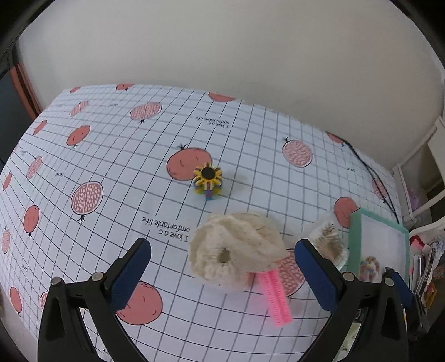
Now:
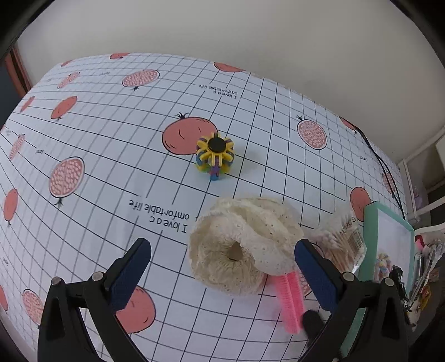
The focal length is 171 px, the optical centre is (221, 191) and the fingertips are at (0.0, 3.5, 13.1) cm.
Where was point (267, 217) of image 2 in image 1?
[246, 228]
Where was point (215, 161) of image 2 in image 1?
[207, 186]
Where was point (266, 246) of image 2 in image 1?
[247, 251]
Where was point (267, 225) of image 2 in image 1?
[245, 234]
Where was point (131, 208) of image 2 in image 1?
[144, 223]
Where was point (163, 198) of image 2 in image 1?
[169, 215]
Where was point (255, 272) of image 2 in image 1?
[239, 271]
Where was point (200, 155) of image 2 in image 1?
[196, 181]
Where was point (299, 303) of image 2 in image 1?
[283, 301]
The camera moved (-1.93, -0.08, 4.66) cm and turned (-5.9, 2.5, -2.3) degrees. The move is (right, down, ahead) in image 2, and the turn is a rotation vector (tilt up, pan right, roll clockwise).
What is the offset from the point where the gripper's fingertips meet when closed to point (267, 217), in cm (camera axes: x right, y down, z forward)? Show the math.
Match in image 1: (246, 228)
Lens distortion: small
Corrected for the turn = (246, 228) rotated by (5.9, -2.5, 2.3) degrees = (237, 211)
Shift in x = 237 - 267 = -30 px
Pixels from centre = 237 - 221 = 16 px
Depth = (focal length * move right - pixels from centre * move ahead) / shift = (171 * (-1.93) - 16 * 4.66) / (-30) = (-330.03 - 74.56) / (-30) = -404.59 / (-30) = 13.5 cm
Right of the camera ~ 3.8 cm
Down from the camera ~ 2.1 cm
Offset = (right, down, depth) - fingertips = (3.8, 2.1, 13.5) - (0.0, 3.5, 13.1) = (3.8, -1.4, 0.4) cm
Between the fingers? maybe
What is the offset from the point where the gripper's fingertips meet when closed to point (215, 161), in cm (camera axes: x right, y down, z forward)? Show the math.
Match in image 1: (207, 186)
Lens distortion: small
Corrected for the turn = (207, 186) rotated by (5.9, -2.5, 2.3) degrees = (200, 167)
Shift in x = 200 - 215 = -15 px
Pixels from centre = 200 - 221 = -21 px
Depth = (focal length * move right - pixels from centre * move ahead) / shift = (171 * (-1.93) - (-21) * 4.66) / (-15) = (-330.03 - (-97.86)) / (-15) = -232.17 / (-15) = 15.5 cm
Right of the camera = (x - centre x) * depth / focal length = (215 - 221) * 15.5 / 171 = -0.5 cm
Down from the camera = (y - centre y) * depth / focal length = (161 - 191) * 15.5 / 171 = -2.7 cm
Offset = (right, down, depth) - fingertips = (-0.5, -2.7, 15.5) - (0.0, 3.5, 13.1) = (-0.5, -6.2, 2.4) cm
Between the fingers? no
